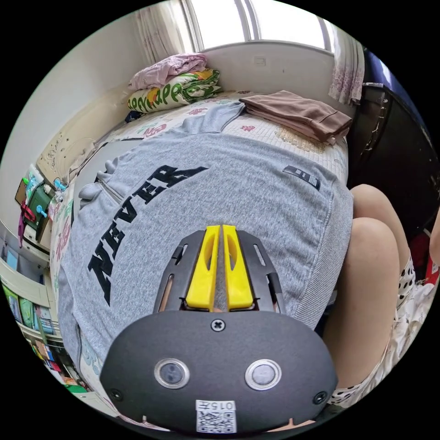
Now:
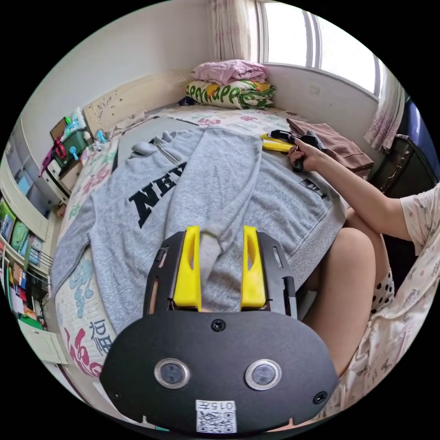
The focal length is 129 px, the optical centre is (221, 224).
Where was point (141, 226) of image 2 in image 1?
[108, 302]
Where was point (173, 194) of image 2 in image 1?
[124, 250]
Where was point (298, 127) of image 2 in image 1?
[256, 103]
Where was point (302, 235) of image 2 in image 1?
[310, 261]
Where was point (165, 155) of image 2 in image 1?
[110, 193]
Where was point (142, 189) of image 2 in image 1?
[96, 252]
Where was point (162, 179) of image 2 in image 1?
[110, 232]
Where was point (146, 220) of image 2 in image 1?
[109, 295]
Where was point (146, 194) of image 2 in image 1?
[100, 258]
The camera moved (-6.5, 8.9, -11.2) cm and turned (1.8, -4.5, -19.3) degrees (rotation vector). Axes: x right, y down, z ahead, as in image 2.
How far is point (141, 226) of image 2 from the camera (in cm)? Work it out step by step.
Match in image 1: (108, 302)
Lens distortion: too large to triangulate
Estimated depth ~ 32.3 cm
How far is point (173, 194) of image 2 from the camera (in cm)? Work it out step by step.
Match in image 1: (124, 250)
Lens distortion: too large to triangulate
Estimated depth ~ 37.1 cm
